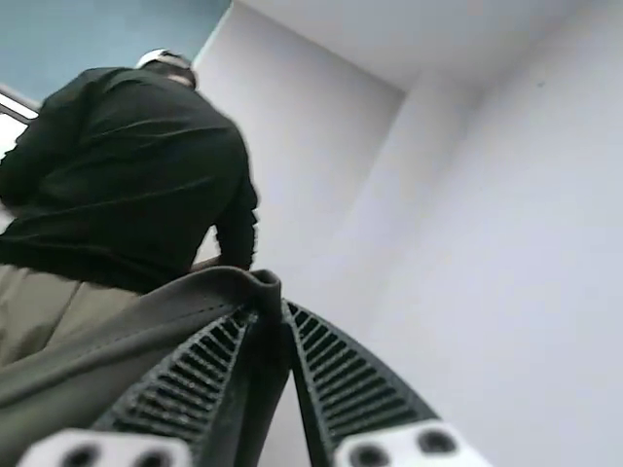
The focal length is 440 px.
Query: What's the camera's distance to point x=358, y=142 in metres?
Result: 2.07 meters
Query: What is the distance between the camera and point x=172, y=43 in metres?
Result: 2.04 meters
Query: What depth does the camera see point x=367, y=88 at in metres?
Result: 2.14 meters
